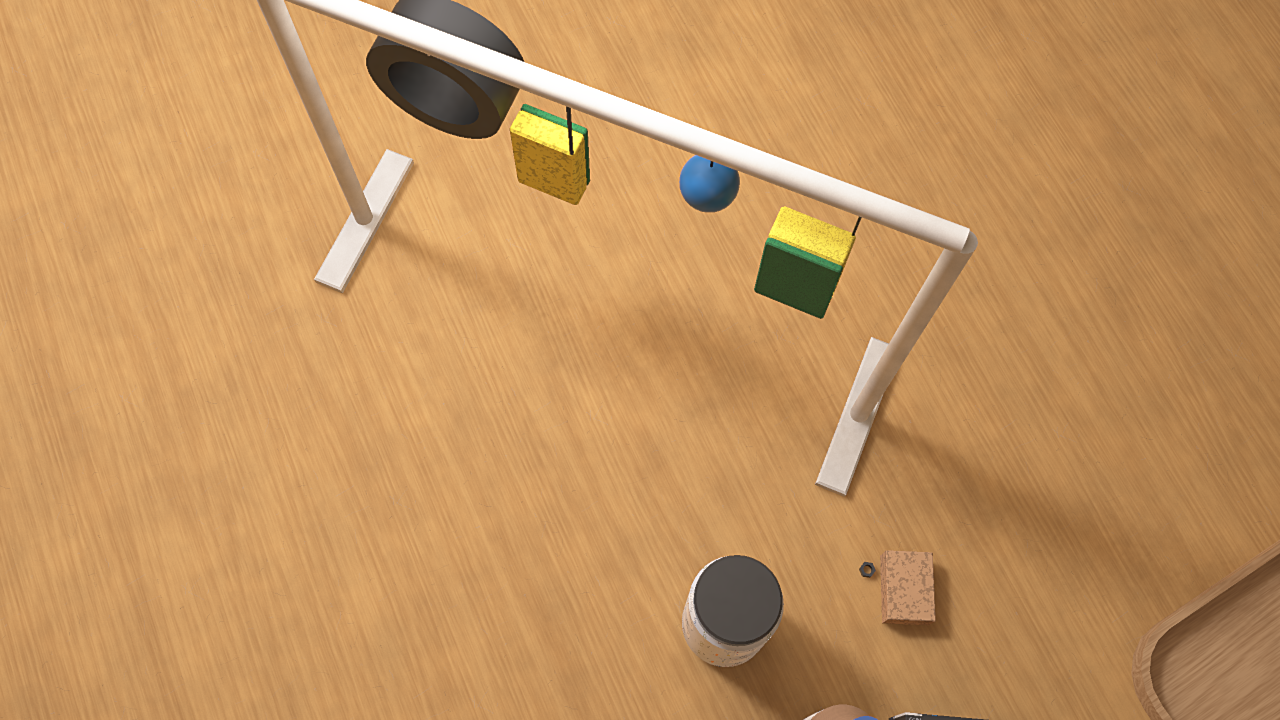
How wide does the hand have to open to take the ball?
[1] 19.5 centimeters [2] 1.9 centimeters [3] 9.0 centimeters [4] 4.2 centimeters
[4] 4.2 centimeters
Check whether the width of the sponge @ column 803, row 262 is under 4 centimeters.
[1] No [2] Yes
[1] No
